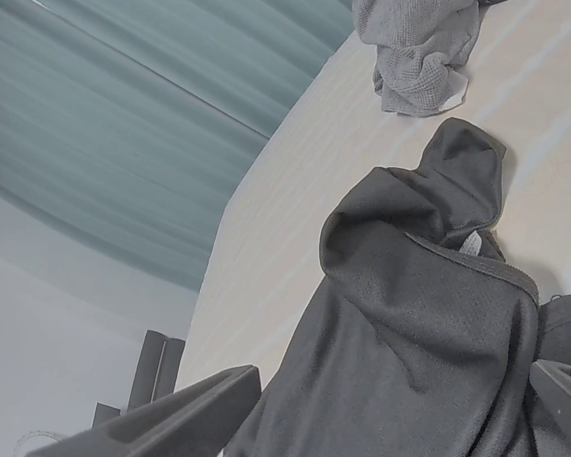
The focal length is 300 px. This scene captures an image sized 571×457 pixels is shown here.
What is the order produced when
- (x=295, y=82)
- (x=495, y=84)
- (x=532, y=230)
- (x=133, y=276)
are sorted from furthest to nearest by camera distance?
(x=133, y=276) > (x=295, y=82) > (x=495, y=84) > (x=532, y=230)

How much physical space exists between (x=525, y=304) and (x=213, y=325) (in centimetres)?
72.6

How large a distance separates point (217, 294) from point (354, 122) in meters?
0.591

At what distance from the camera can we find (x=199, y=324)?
36.19 inches

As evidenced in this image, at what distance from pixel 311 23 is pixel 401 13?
121.9 centimetres

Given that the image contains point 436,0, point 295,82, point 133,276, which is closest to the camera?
point 436,0

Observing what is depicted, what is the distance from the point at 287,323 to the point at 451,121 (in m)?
0.291

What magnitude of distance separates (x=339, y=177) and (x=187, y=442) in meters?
0.378

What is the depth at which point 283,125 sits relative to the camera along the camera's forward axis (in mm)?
1195

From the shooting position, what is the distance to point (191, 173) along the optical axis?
1.876 meters

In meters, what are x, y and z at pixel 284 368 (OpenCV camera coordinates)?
(-0.006, 0.139, 0.291)

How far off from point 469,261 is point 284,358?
0.766 feet

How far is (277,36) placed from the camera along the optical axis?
1.296m

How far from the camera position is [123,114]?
1.644 m

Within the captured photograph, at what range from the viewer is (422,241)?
0.488ft

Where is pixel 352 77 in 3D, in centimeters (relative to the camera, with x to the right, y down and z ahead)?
(13.4, -33.9, 61.2)

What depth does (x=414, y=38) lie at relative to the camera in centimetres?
24.2

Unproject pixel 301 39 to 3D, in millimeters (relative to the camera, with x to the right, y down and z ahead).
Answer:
(27, -888, 1293)

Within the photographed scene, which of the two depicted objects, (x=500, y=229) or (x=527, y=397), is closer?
(x=527, y=397)

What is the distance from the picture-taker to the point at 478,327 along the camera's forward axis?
104 millimetres

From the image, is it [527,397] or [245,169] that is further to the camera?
[245,169]

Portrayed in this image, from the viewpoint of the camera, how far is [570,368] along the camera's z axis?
57 mm
